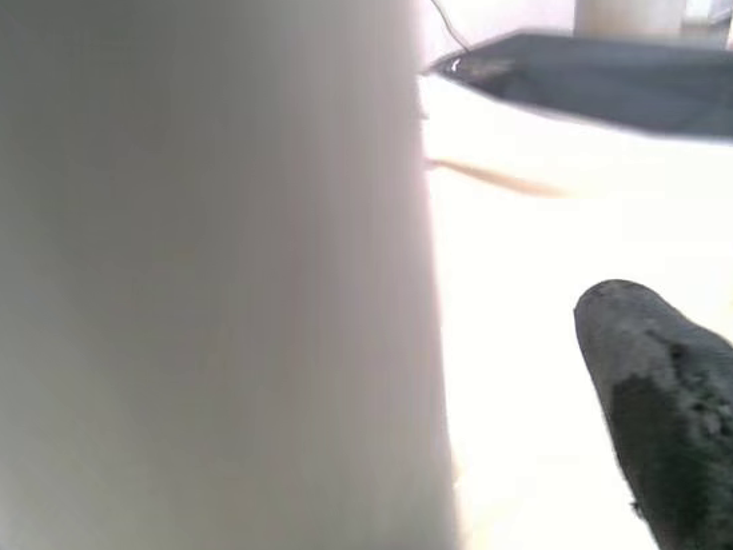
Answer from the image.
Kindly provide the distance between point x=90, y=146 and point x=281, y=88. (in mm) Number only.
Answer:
24
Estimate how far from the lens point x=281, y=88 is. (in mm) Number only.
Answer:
70
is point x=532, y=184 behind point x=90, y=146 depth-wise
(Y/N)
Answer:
Y
